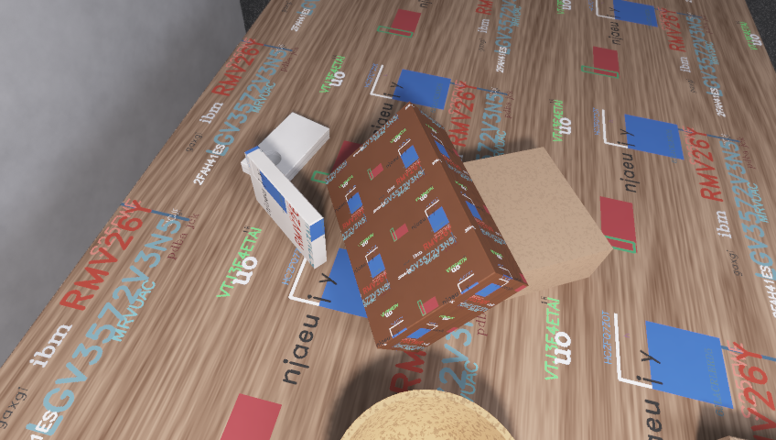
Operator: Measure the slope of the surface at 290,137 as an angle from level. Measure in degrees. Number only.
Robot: 0
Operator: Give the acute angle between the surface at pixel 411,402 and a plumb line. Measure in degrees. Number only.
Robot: 5
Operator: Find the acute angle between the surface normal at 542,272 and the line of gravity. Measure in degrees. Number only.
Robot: 90
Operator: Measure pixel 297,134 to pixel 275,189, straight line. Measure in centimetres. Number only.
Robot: 10.4
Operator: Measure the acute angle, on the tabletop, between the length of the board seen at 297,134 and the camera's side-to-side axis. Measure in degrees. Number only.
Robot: 61
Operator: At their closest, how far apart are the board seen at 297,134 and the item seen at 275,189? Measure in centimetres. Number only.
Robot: 0.8
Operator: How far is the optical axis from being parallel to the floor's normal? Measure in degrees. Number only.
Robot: 36
